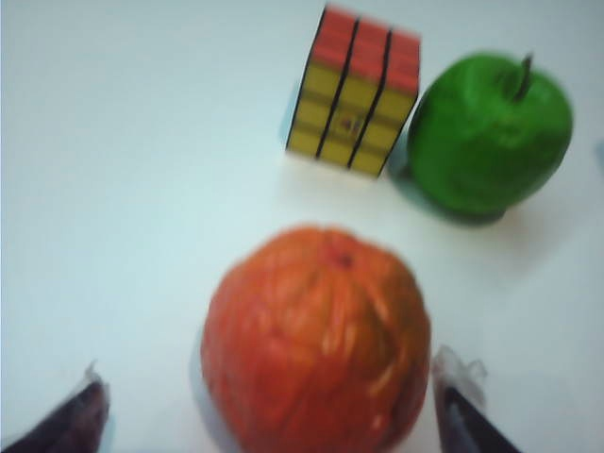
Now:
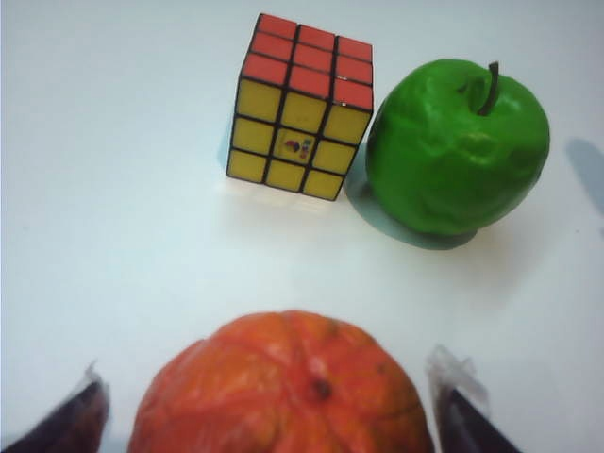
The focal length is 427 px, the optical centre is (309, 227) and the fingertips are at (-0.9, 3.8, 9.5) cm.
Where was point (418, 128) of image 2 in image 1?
[456, 112]
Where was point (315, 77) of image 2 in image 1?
[370, 65]
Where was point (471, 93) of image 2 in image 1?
[505, 84]
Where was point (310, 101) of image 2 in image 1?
[364, 85]
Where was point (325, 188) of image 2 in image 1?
[370, 164]
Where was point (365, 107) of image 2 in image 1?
[411, 92]
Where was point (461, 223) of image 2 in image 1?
[489, 201]
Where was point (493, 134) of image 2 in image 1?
[521, 119]
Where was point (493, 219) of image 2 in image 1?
[518, 199]
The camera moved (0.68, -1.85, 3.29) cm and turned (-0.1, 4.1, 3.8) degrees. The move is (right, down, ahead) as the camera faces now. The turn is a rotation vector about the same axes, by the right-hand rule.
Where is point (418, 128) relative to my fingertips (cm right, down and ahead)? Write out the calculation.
Same point in image 1: (456, 112)
Lens distortion: small
Without the rotation = (456, 112) rotated by (0.1, -4.1, -3.8) degrees = (415, 105)
Parallax in y = 105 - 128 = -23 px
Pixels from centre = 105 - 227 = -122 px
Depth = (focal length * move down - pixels from centre * move ahead) / parallax = (427 * (-1.85) - (-122) * 3.29) / (-23) = (-789.95 - (-401.38)) / (-23) = -388.57 / (-23) = 16.9 cm
Right of the camera = (x - centre x) * depth / focal length = (418 - 309) * 16.9 / 427 = 4.3 cm
Down from the camera = (y - centre y) * depth / focal length = (128 - 227) * 16.9 / 427 = -3.9 cm
From the fingertips = (right, down, depth) - fingertips = (4.3, -3.9, 16.9) - (-0.9, 3.8, 9.5) = (5.2, -7.7, 7.4) cm
Between the fingers? no
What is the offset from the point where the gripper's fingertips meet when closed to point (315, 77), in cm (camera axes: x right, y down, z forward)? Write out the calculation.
Same point in image 1: (370, 65)
Lens distortion: small, but the parallax is too slight for a reliable depth
Depth: about 18.0 cm
Right of the camera = (x - centre x) * depth / focal length = (315 - 309) * 18.0 / 427 = 0.3 cm
Down from the camera = (y - centre y) * depth / focal length = (77 - 227) * 18.0 / 427 = -6.3 cm
From the fingertips = (right, down, depth) - fingertips = (0.3, -6.3, 18.0) - (-0.9, 3.8, 9.5) = (1.2, -10.1, 8.5) cm
Between the fingers? no
